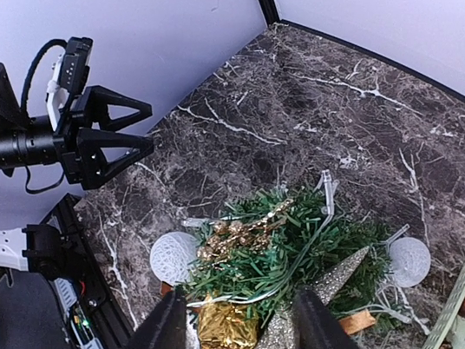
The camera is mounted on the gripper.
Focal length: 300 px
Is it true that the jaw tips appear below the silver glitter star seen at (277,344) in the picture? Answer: no
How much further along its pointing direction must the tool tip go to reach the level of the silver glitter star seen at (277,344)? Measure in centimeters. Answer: 2.0 cm
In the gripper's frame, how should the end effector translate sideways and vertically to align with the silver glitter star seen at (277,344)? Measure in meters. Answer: right by 0.021 m, down by 0.070 m
